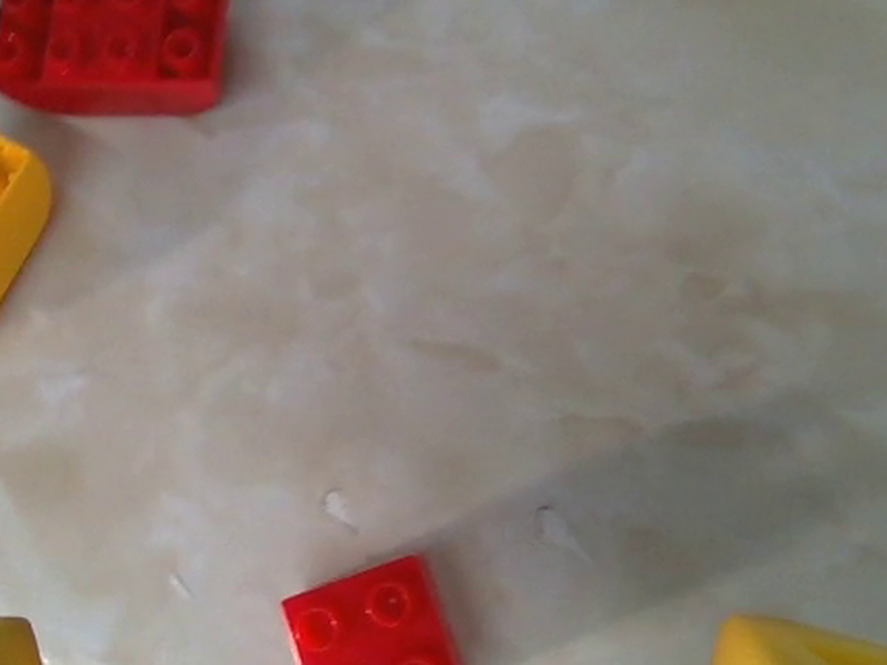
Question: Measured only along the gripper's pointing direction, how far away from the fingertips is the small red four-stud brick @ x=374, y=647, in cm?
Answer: 5.8

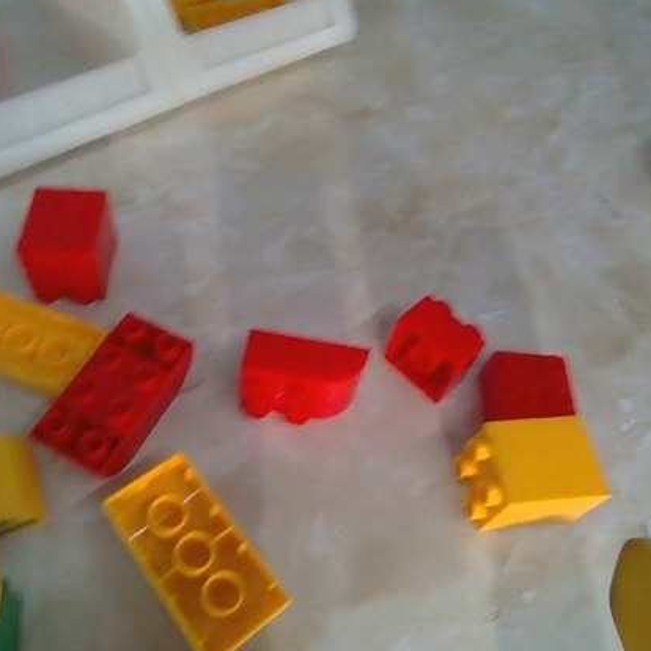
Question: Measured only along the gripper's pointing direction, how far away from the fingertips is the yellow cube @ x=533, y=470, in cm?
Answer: 10.6

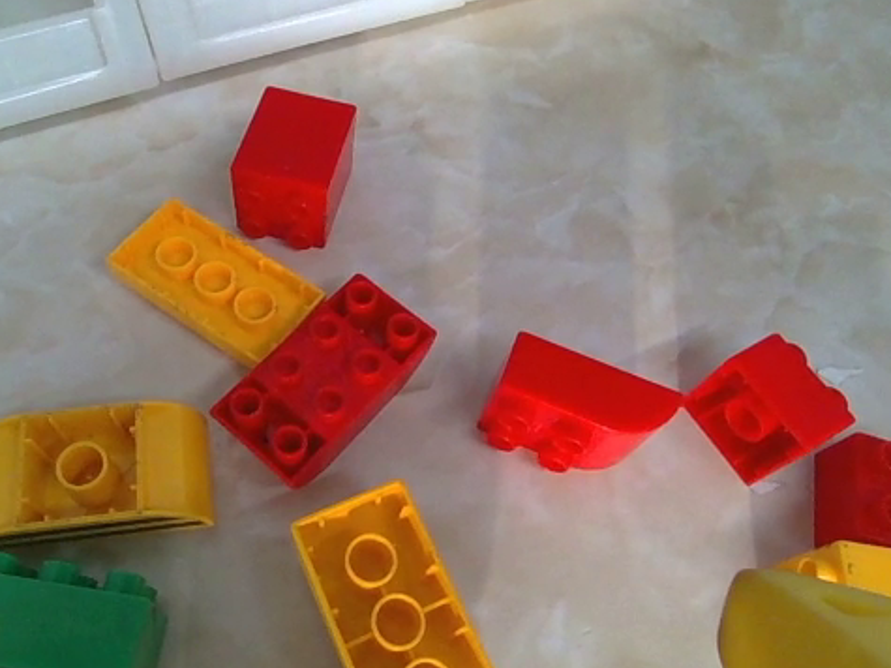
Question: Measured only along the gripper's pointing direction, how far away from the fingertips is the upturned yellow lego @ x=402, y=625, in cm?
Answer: 6.1

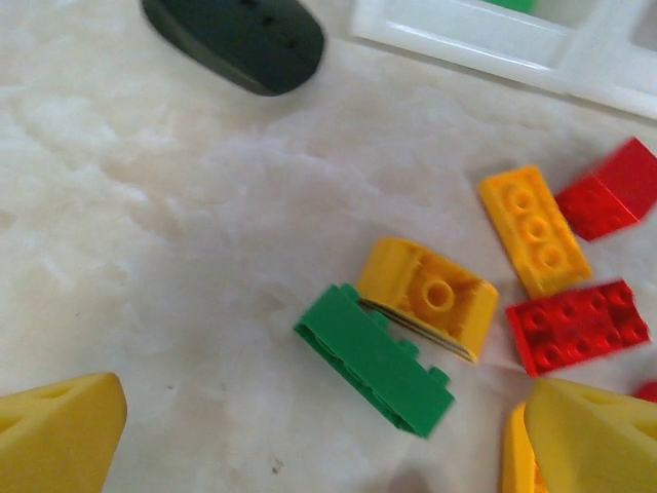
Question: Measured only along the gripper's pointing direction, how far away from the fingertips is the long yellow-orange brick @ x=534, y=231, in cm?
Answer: 11.9

